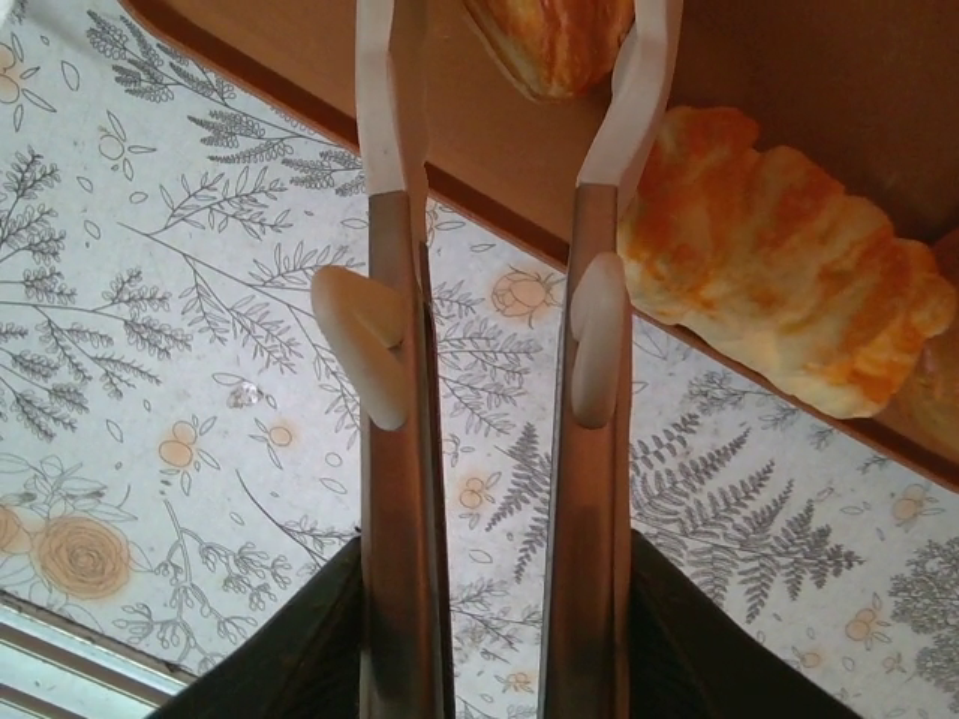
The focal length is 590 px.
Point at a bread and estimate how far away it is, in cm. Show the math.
Pixel: (746, 247)
Edge pixels: (730, 356), (831, 178)
Apparent size = √((831 - 730)² + (356 - 178)²) = 205 px
Real size ≈ 5.6 cm
Distance from the camera = focal length × real size / apparent size = 590 × 5.6 / 205 = 16.1 cm
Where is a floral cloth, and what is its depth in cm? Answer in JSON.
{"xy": [182, 456], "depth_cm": 22.6}
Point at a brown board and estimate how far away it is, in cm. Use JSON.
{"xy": [847, 81], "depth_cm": 18.8}
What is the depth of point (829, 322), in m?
0.163
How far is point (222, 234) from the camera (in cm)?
20.4
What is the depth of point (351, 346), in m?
0.076
